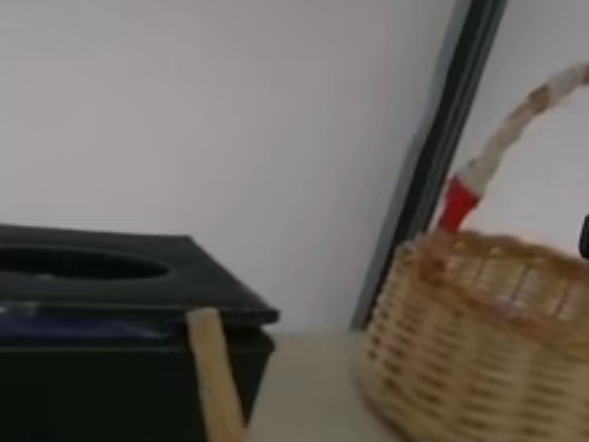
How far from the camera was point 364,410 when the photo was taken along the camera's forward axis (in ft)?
1.99

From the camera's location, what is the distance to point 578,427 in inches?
20.89

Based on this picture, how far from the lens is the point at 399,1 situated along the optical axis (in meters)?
0.88

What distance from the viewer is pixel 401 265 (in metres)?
0.59

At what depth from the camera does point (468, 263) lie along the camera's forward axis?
2.307 ft

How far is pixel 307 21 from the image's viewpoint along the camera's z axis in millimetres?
843

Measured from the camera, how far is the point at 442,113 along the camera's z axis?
955 millimetres

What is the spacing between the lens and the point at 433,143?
0.96 m
